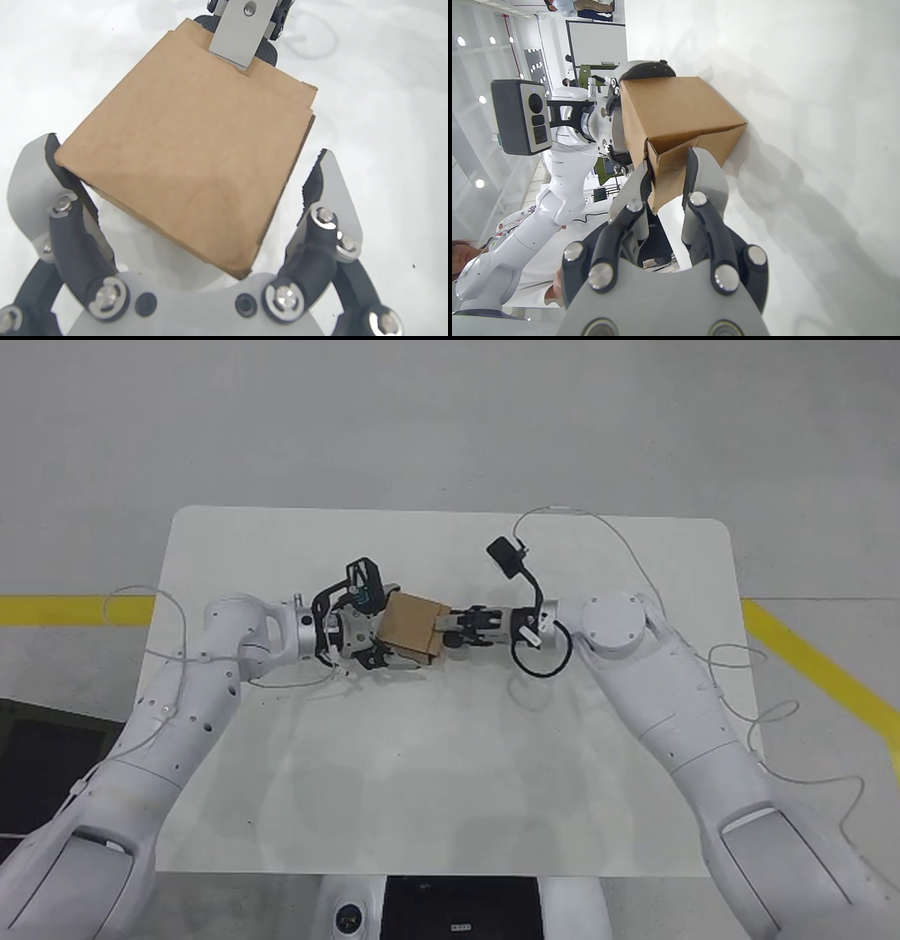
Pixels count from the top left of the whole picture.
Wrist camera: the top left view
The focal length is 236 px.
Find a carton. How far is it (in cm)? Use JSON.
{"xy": [193, 152], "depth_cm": 9.9}
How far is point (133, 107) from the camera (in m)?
0.102
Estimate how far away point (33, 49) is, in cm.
19.8
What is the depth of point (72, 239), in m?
0.073
